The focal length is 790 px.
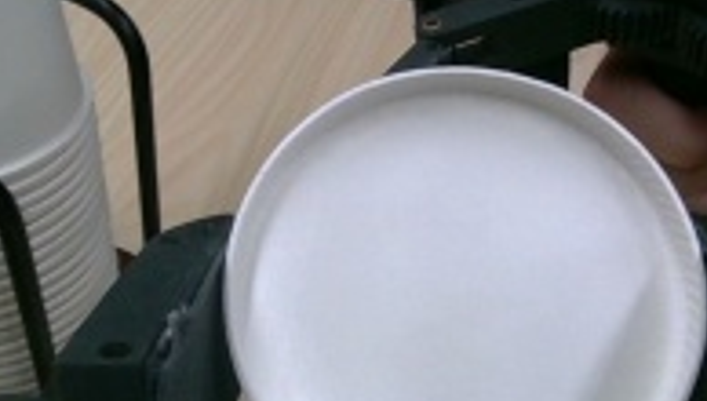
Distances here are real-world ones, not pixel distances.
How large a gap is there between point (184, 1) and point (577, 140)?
447 millimetres

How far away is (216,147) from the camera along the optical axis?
391mm

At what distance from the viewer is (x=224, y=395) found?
91 mm

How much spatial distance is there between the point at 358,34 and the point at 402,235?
41.4cm

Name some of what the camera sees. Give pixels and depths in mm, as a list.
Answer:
- tilted white paper cup (464, 315): 86 mm

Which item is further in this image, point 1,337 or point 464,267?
point 1,337

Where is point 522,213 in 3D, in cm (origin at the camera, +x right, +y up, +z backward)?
(1.9, -0.1, -8.9)

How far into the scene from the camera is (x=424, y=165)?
0.090m

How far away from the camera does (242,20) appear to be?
490 mm

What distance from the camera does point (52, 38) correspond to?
200 millimetres

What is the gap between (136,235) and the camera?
339 mm

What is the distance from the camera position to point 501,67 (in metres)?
0.208

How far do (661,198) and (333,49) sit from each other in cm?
39.9

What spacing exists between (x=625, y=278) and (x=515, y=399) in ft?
0.059

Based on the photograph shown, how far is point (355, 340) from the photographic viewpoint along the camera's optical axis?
86 millimetres

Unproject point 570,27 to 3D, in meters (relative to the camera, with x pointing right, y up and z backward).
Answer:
(0.057, 0.045, -0.207)

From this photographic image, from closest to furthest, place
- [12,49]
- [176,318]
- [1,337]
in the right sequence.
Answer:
1. [176,318]
2. [12,49]
3. [1,337]

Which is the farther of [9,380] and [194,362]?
[9,380]
